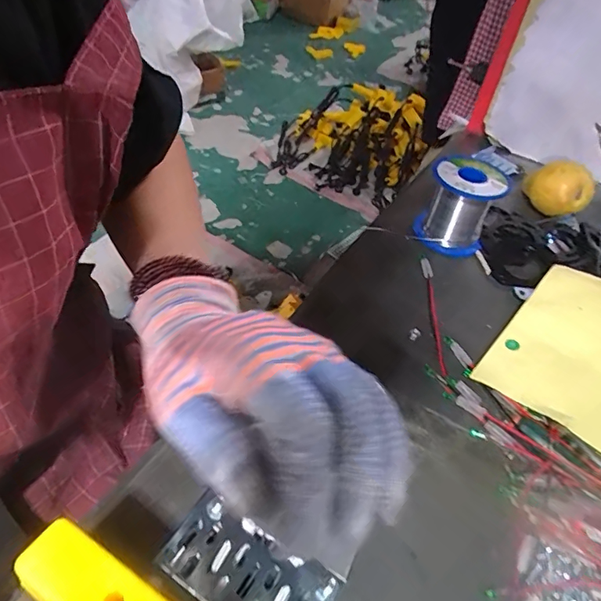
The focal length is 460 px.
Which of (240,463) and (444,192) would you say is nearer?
(240,463)

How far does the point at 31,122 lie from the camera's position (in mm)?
192

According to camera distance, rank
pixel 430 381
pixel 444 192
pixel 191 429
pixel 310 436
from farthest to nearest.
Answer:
1. pixel 444 192
2. pixel 430 381
3. pixel 191 429
4. pixel 310 436

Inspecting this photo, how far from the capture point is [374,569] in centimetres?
23.1

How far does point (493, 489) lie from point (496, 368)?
0.09m

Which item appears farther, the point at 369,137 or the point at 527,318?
the point at 369,137

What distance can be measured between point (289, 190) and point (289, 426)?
5.926ft

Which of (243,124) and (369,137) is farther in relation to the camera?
(243,124)

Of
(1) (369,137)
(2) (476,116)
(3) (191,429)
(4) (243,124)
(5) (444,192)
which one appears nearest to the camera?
(3) (191,429)

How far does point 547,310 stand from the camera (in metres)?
0.35

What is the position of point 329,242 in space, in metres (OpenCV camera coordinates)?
(0.105, -0.215, 1.691)

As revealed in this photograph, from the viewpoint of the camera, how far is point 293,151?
2062 mm

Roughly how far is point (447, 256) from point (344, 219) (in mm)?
1422

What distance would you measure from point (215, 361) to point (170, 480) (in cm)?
10.9

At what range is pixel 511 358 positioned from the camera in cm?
32.4

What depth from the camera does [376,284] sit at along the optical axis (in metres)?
0.40

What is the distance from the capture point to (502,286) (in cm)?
38.9

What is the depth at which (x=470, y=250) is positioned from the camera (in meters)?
0.42

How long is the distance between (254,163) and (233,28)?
2.114 feet

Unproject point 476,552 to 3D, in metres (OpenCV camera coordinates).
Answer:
(0.092, 0.132, 0.240)

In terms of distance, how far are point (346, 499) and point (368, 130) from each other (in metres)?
1.89

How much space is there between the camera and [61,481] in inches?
11.35

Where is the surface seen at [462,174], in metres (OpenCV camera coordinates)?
(0.141, -0.110, 0.400)
